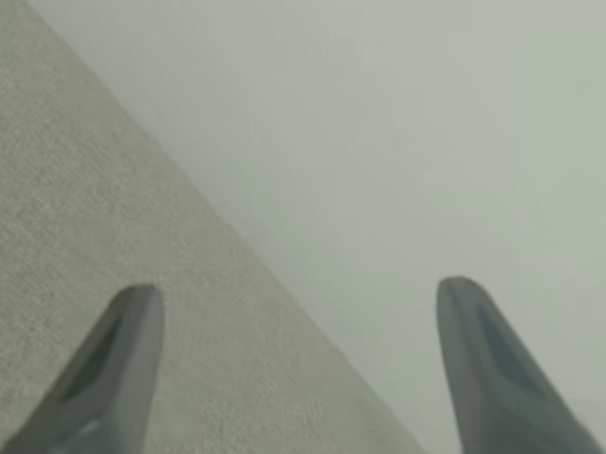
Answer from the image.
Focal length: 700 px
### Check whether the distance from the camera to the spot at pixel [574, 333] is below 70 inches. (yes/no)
Yes

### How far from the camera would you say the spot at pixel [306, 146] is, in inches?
25.9 inches

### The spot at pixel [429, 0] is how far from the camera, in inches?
23.1 inches

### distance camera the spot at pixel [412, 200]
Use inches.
27.2 inches

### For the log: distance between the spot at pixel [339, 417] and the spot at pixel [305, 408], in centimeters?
4.8 centimeters

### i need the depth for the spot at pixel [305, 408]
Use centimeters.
42.3 centimeters

